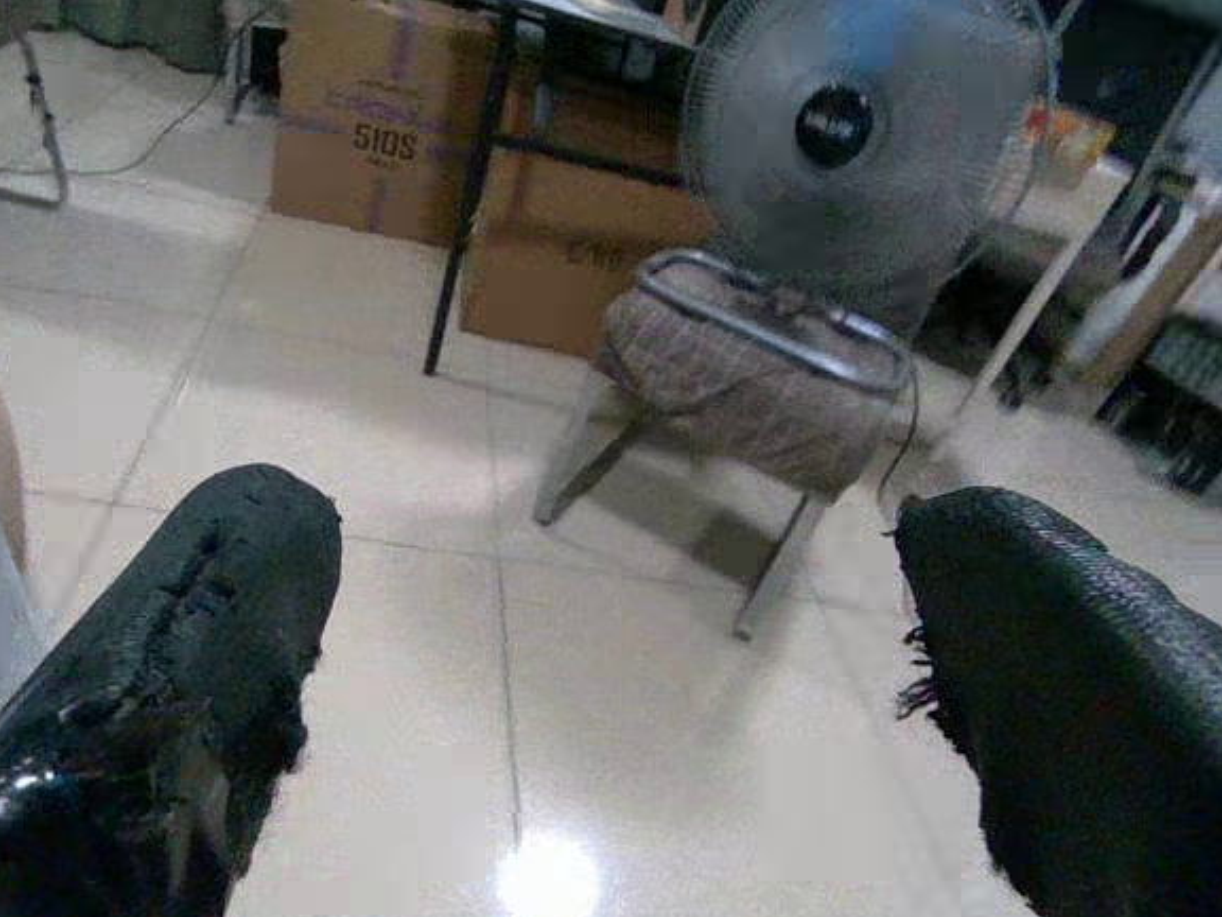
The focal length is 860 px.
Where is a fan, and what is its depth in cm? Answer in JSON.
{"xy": [841, 134], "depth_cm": 102.3}
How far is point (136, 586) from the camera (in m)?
0.071
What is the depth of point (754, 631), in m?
1.242
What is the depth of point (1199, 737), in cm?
6.0
